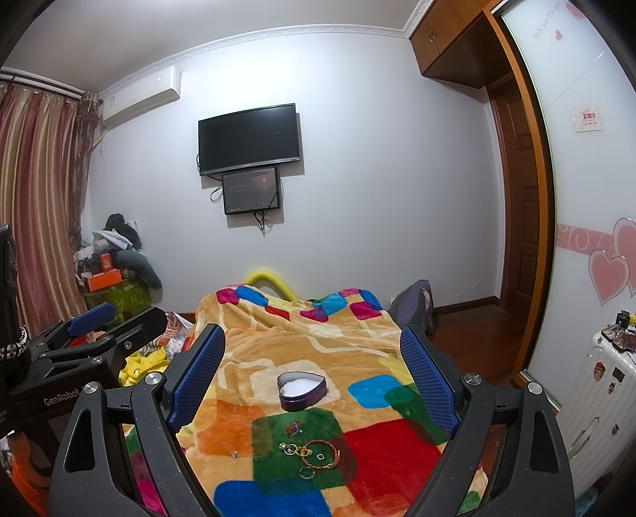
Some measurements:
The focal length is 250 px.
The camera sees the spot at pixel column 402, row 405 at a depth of 36.9 cm.
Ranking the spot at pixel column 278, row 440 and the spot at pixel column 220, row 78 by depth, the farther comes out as the spot at pixel column 220, row 78.
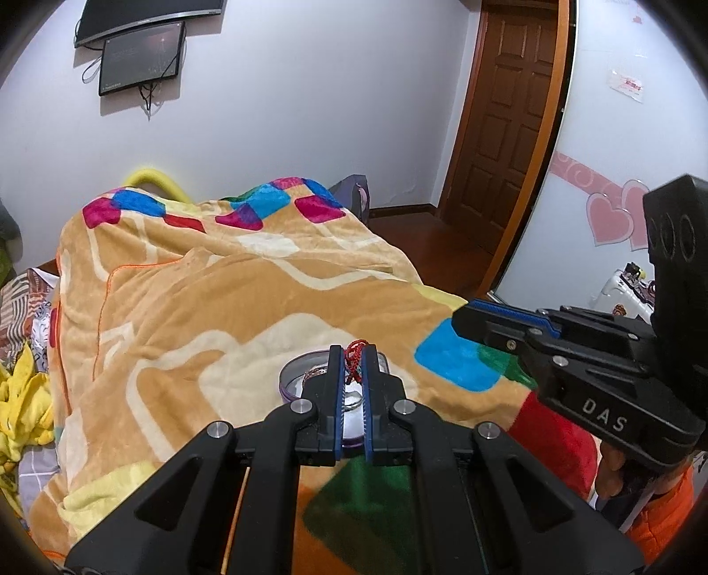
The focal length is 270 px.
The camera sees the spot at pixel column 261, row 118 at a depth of 112.9 cm.
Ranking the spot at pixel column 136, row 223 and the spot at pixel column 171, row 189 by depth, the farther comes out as the spot at pixel column 171, row 189.
